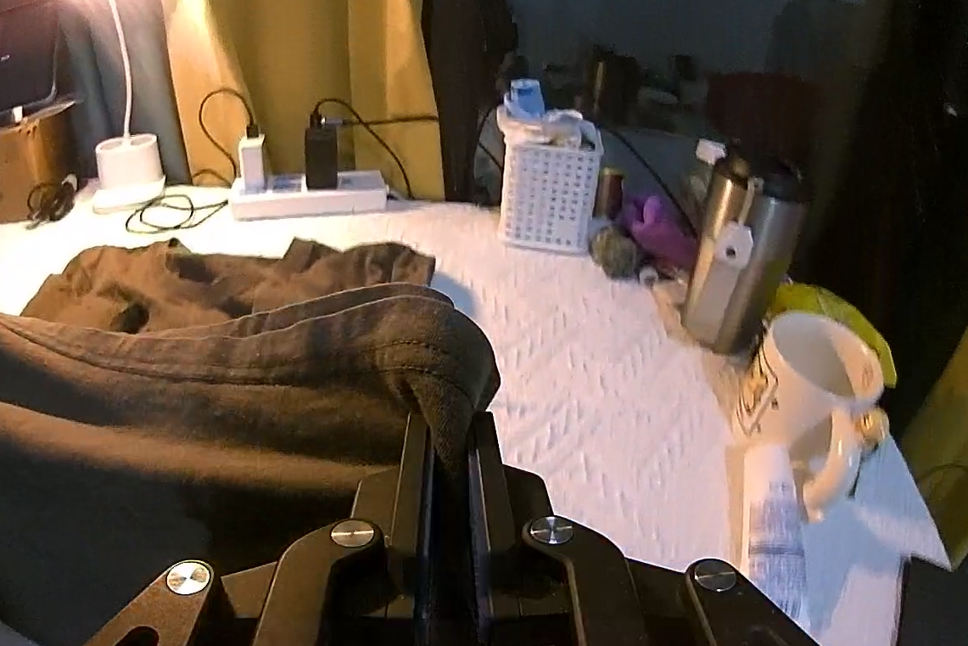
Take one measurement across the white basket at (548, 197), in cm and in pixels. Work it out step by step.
Actual size ≈ 9.6 cm
Opposite edges: (503, 180), (597, 188)
Apparent size = √((597 − 503)² + (188 − 180)²) = 94 px
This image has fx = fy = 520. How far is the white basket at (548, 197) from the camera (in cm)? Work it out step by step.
Distance from the camera = focal length × actual size ÷ apparent size = 520 × 9.6 ÷ 94 = 53.1 cm
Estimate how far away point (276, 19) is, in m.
0.518
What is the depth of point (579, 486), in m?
0.303
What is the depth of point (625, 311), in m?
0.462
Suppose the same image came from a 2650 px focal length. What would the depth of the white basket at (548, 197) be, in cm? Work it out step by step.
Distance from the camera = focal length × actual size ÷ apparent size = 2650 × 9.6 ÷ 94 = 270.6 cm
